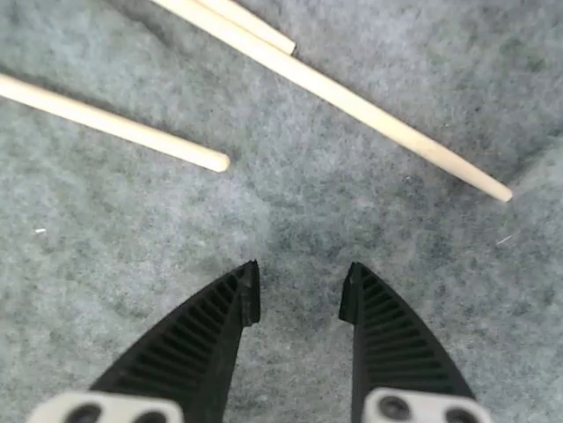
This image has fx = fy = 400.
* **the spot at x=274, y=375 depth (from camera) (cm):** 13.7
* **the spot at x=474, y=108 distance from viewpoint (cm):** 12.4
* **camera-to-spot at x=157, y=318 distance (cm):** 13.1
* **which nearer the spot at x=391, y=293 vs the spot at x=486, y=341:** spot at x=391, y=293
* **the spot at x=147, y=25 camera range (cm):** 11.4
* **the spot at x=228, y=82 z distance from camera (cm):** 11.8
